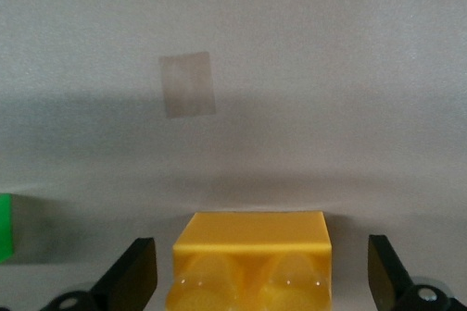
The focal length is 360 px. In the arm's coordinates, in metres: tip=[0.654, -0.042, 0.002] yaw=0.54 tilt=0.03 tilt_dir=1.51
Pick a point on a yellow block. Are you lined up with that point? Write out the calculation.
Yellow block: at (254, 270)
Spot straight below the gripper: (263, 243)
Offset right in the image: about -0.003 m
Offset up in the image: about -0.001 m
Image right, in the arm's axes = (cos(yaw), sin(yaw)) = (cos(0.54), sin(0.54)) = (0.858, 0.514)
Image up, in the arm's axes = (-sin(yaw), cos(yaw)) = (-0.514, 0.858)
Move = offset right * image right + offset up * image up = -0.003 * (0.858, 0.514) + (-0.001) * (-0.514, 0.858) = (-0.002, -0.002) m
New position = tip + move = (0.654, -0.042) + (-0.002, -0.002) = (0.652, -0.044) m
Distance to move = sqrt((-0.002)^2 + (-0.002)^2) = 0.003 m
Lined up (within 0.02 m)? 0.003 < 0.02, so yes
